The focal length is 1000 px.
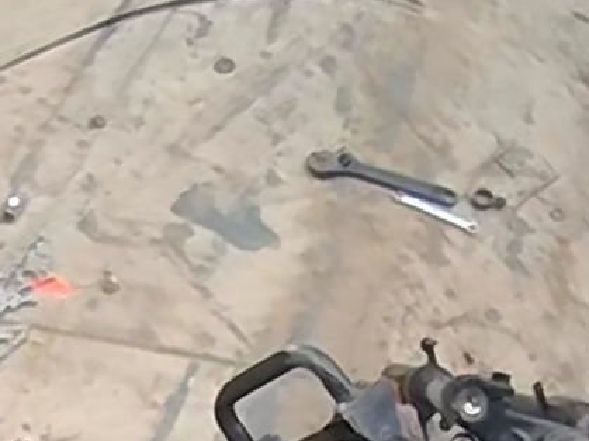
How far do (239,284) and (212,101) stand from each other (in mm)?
297

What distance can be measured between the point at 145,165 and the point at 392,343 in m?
0.409

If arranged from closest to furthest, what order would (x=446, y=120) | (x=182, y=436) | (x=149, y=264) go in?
(x=182, y=436) < (x=149, y=264) < (x=446, y=120)

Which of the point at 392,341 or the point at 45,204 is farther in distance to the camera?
the point at 45,204

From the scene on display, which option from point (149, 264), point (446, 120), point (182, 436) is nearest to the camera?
point (182, 436)

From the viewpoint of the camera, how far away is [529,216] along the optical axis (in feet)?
4.039

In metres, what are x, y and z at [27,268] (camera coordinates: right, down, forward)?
(-0.318, 0.058, 1.204)

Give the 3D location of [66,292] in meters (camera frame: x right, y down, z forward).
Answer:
(-0.266, 0.085, 1.179)

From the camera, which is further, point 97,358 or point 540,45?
point 540,45

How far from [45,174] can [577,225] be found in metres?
0.672

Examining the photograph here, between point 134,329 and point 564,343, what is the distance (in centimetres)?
49.2

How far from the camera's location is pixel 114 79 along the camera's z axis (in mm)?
1382

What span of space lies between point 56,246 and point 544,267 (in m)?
0.593

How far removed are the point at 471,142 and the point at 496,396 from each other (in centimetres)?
62.9

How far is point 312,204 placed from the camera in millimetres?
1251

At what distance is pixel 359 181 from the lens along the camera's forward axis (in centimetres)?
127.6

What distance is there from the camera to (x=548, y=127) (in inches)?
51.68

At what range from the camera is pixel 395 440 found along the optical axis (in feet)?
2.356

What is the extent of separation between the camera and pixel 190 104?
1.350 metres

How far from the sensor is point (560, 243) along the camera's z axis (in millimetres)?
1215

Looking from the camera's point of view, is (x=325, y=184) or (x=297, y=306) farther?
(x=325, y=184)

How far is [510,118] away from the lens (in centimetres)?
132.5

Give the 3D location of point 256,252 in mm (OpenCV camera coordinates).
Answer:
(-45, 38, 1203)
